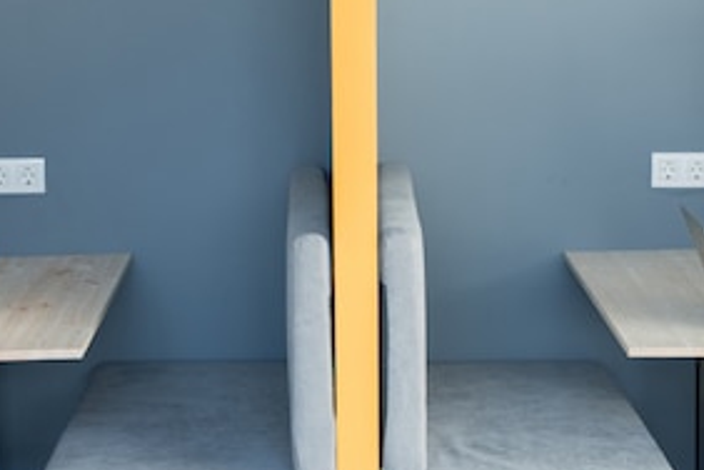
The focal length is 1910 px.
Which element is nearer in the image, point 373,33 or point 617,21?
point 373,33

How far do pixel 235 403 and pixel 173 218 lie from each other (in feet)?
1.88

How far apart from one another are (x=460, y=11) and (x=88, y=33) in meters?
0.88

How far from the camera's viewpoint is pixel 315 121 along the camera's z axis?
4.54 meters

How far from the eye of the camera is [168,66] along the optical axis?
452cm

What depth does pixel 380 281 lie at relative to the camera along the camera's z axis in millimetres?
3585

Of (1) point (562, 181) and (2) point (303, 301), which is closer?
(2) point (303, 301)

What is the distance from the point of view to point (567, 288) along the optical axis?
15.1 ft

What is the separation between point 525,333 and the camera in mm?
4604

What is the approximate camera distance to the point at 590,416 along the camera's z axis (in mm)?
4066

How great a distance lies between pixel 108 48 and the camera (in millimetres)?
4516

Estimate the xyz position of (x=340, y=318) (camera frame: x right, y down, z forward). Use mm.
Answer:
(-21, 156, 3575)

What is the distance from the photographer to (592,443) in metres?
3.84

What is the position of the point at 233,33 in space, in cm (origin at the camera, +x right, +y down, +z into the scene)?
(-28, -47, 451)

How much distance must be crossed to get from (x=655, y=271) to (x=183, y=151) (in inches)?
45.0

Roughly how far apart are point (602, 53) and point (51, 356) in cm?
160

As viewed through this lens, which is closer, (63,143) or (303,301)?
(303,301)

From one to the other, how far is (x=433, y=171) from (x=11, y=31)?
3.46 feet

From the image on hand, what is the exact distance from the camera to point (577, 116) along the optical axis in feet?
14.9

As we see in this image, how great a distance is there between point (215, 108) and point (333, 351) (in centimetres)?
107

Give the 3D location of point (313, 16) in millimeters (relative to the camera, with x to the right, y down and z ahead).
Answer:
(-91, -515, 4498)
